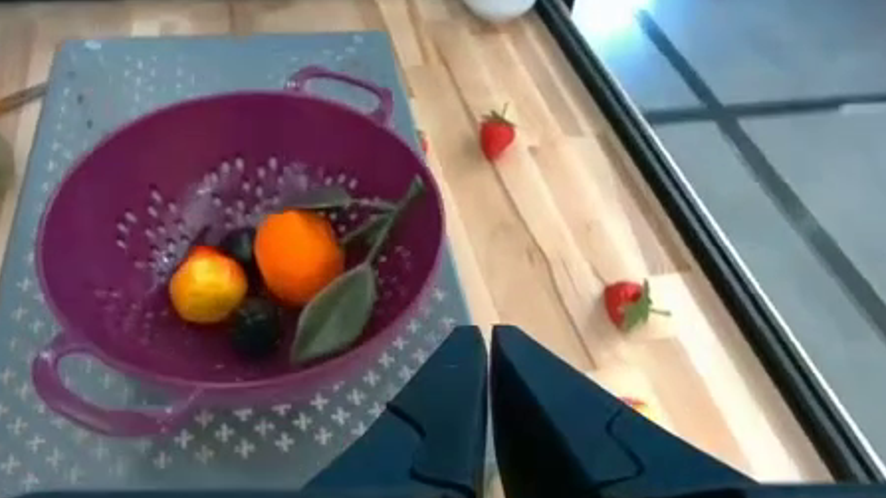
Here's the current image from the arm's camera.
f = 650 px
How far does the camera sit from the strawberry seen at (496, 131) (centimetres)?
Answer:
58.1 centimetres
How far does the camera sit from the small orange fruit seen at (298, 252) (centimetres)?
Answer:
26.9 centimetres
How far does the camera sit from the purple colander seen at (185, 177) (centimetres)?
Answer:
29.9 centimetres
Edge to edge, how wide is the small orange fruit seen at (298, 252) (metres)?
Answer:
0.035 metres
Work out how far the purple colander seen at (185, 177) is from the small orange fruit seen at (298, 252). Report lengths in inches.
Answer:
2.9 inches
